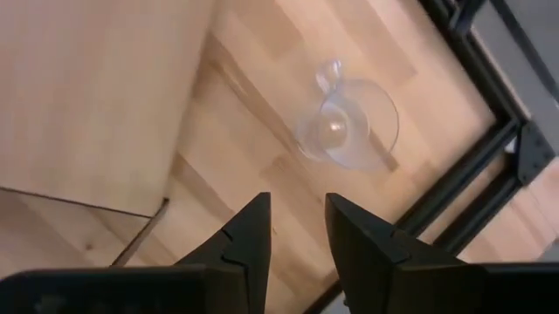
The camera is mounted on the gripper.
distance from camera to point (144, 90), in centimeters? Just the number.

22.7

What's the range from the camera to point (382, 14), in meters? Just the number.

0.309

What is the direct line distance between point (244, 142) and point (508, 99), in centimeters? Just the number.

32.0

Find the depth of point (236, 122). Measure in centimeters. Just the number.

28.6

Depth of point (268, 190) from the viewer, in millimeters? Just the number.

295

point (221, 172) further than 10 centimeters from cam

Yes

